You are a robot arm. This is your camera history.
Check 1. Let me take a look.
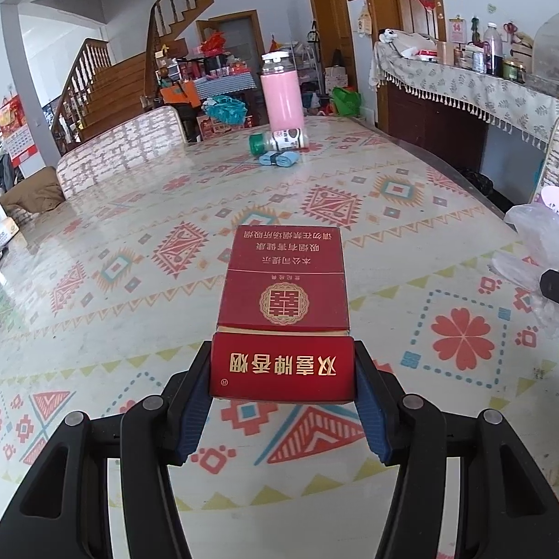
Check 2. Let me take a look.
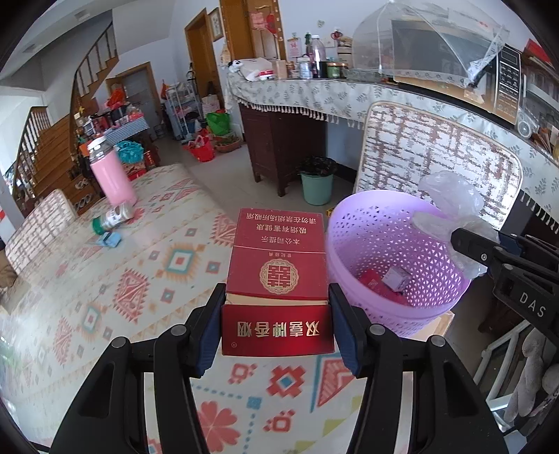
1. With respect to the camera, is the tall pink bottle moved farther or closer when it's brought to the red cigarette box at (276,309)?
Closer
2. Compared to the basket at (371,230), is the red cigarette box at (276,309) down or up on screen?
Down
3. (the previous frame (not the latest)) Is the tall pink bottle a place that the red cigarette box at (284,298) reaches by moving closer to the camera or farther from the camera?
Farther
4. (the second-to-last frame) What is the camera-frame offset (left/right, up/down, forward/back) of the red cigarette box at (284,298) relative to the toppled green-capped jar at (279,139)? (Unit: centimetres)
0.7 centimetres to the right, 24.3 centimetres down, 33.2 centimetres back
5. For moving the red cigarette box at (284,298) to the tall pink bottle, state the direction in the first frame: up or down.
Up
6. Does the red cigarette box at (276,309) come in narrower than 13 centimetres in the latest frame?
Yes
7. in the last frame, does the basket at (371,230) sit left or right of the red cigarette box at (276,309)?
Right
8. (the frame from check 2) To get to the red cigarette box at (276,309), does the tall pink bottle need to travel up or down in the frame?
Down
